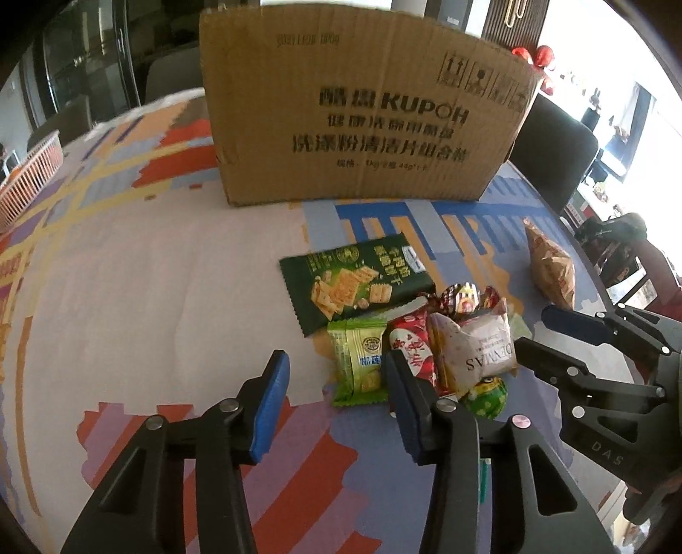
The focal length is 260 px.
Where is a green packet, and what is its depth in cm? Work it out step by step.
Position in the image: (354, 279)
Edge pixels: (290, 298), (416, 255)
Span in the image = sqrt((416 - 290)**2 + (298 - 255)**2) = 133 px
Physical span ~ 8.3 cm
Distance = focal length * physical span / span in the image = 260 * 8.3 / 133 = 16.2 cm
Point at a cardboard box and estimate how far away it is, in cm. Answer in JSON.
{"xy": [327, 100], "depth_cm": 12.4}
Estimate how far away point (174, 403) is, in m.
0.113
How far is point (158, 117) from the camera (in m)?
0.312
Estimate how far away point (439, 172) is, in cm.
18.6
